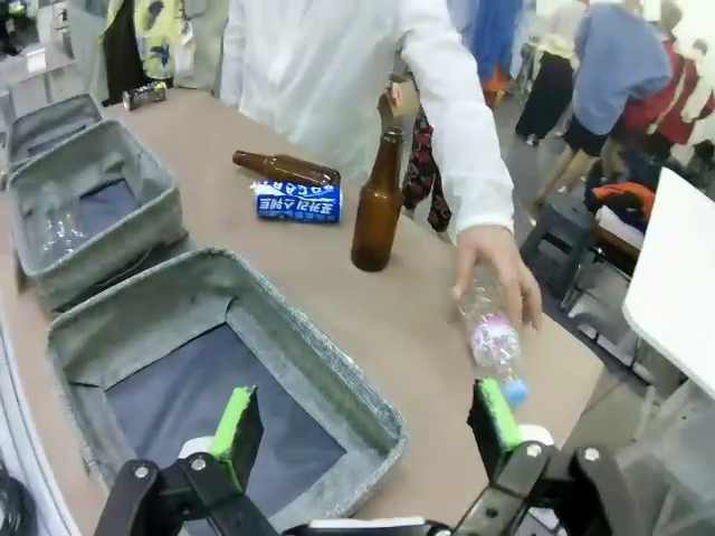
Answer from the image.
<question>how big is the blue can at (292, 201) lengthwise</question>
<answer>12.5 cm</answer>
